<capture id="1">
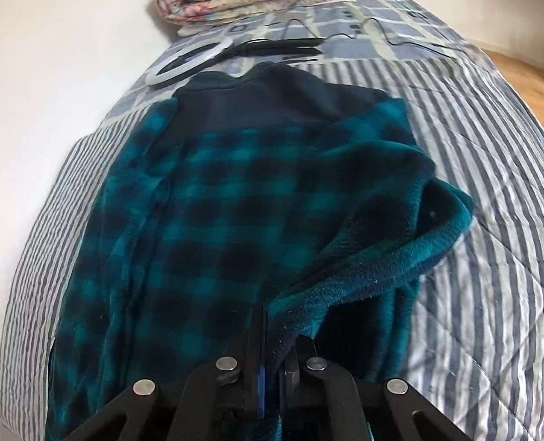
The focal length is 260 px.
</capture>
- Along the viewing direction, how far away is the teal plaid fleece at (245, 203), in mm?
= 262
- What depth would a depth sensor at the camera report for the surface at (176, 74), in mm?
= 528
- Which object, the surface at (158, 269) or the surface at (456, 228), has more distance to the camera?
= surface at (158, 269)
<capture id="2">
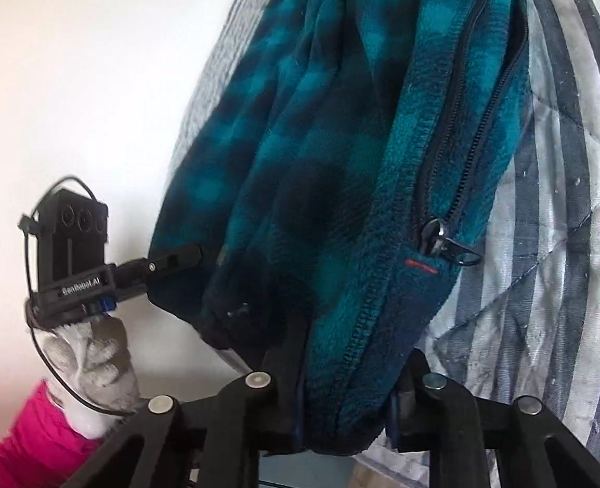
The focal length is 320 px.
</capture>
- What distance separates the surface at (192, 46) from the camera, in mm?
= 619
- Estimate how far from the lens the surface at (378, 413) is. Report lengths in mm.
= 81
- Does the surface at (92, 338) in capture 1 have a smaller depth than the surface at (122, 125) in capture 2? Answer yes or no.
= Yes
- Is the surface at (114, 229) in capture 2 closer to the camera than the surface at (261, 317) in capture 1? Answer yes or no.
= No
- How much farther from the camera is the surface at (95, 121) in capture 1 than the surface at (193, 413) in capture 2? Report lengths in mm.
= 587
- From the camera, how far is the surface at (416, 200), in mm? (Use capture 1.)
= 140
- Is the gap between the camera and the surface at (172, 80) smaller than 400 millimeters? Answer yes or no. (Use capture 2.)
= No
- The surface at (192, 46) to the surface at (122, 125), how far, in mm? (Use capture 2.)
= 246
